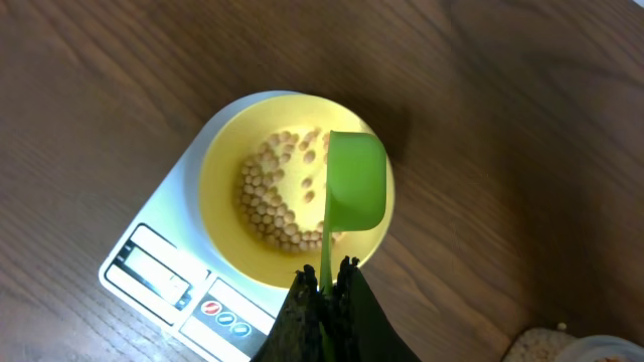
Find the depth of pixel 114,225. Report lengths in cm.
27.0 cm
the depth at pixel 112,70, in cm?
27.5 cm
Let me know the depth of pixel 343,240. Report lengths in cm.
23.1 cm
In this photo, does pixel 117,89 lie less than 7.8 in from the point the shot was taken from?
No
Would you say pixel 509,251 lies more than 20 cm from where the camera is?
Yes
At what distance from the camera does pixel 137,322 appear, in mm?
268 mm
